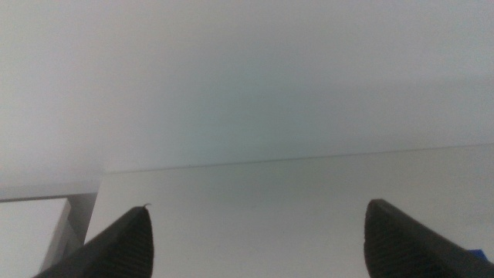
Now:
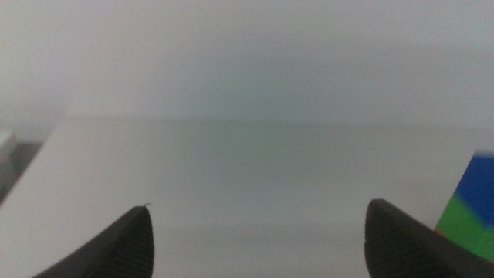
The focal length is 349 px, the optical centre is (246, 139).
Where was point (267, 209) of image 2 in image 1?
[287, 260]
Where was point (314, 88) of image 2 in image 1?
[325, 127]
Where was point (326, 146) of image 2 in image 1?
[338, 179]
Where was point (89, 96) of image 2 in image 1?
[128, 155]
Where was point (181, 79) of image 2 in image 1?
[205, 134]
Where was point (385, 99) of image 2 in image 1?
[393, 128]
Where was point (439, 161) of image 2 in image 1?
[444, 187]
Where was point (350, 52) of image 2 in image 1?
[356, 96]
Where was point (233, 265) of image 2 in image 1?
out of view
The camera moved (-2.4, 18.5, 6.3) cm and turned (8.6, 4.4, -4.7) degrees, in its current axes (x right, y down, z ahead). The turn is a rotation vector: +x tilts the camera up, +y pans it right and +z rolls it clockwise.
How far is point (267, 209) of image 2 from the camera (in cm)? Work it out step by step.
In image 1: (287, 260)
Lens distortion: small
Without the rotation = (287, 260) rotated by (-8.6, -4.4, 4.7) degrees = (249, 324)
Parallax in y = 324 - 209 = 115 px
Pixels from centre = 324 - 139 = 185 px
Depth = (focal length * move down - pixels from centre * move ahead) / parallax = (349 * 18.5 - 185 * 6.3) / 115 = (6456.5 - 1165.5) / 115 = 5291 / 115 = 46.0 cm
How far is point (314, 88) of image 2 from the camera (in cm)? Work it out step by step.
In image 1: (325, 127)
Lens distortion: small
Without the rotation = (325, 127) rotated by (-8.6, -4.4, 4.7) degrees = (296, 185)
Parallax in y = 185 - 88 = 97 px
Pixels from centre = 185 - 139 = 46 px
Depth = (focal length * move down - pixels from centre * move ahead) / parallax = (349 * 18.5 - 46 * 6.3) / 97 = (6456.5 - 289.8) / 97 = 6166.7 / 97 = 63.6 cm
